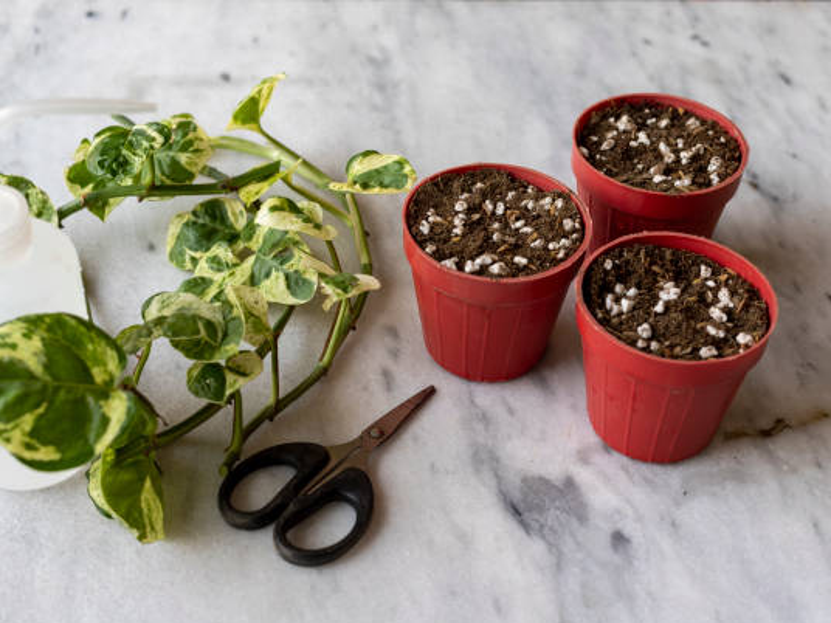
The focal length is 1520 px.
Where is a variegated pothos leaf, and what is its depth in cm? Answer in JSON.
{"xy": [48, 391], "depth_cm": 65.3}
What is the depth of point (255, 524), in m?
0.73
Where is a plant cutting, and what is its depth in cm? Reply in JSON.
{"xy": [203, 316], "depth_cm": 72.6}
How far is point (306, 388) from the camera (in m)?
0.80
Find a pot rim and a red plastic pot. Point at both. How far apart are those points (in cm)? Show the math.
Pot rim: pixel (651, 357), depth: about 72.3 cm
Red plastic pot: pixel (662, 385), depth: about 73.3 cm
Gap in the image plane: about 1.5 cm
Depth gap = 73.3 - 72.3 = 1.0 cm
Total distance = sqrt(gap in the image plane^2 + depth gap^2) = sqrt(1.5^2 + 1.0^2) = 1.8 cm
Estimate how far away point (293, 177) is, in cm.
94.3
